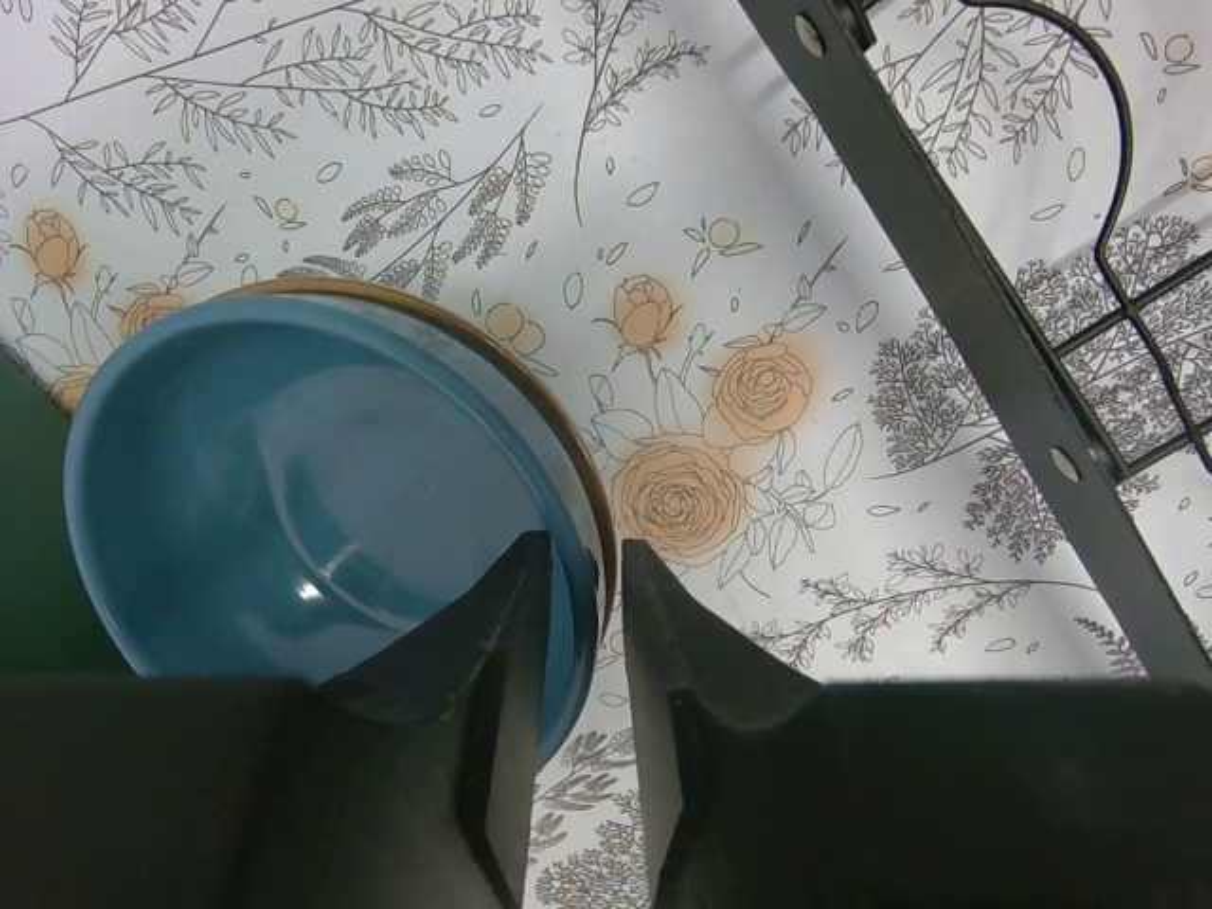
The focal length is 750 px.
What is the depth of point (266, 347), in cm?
14.3
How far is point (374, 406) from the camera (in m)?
0.15
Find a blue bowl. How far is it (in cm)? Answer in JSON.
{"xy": [296, 472], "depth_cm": 16.0}
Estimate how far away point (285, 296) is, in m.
0.12
